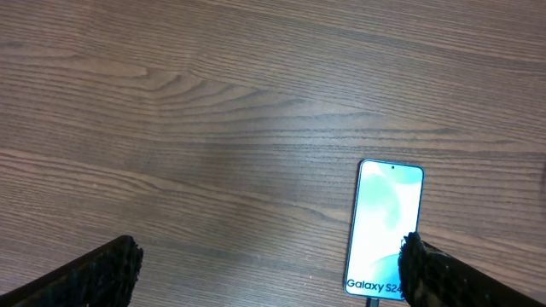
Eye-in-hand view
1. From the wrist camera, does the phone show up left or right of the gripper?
Right
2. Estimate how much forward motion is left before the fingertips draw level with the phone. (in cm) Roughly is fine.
About 20 cm
